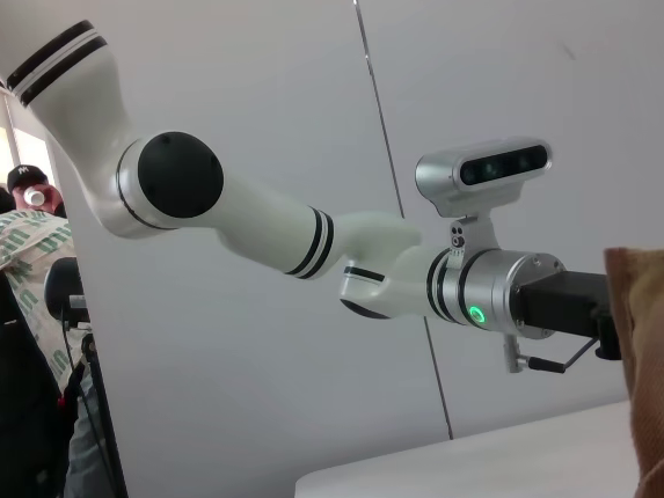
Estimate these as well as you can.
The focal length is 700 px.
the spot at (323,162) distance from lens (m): 0.85
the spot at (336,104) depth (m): 0.85
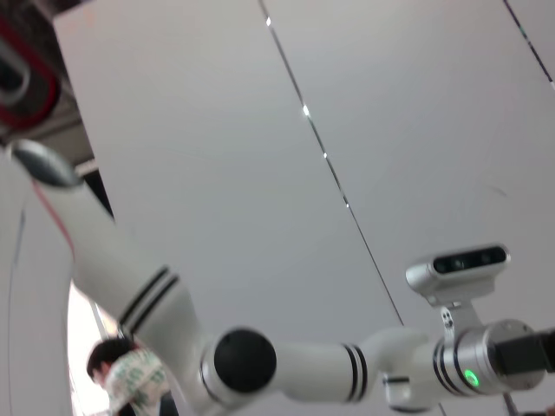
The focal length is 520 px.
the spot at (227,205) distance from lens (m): 0.93
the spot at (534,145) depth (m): 0.90
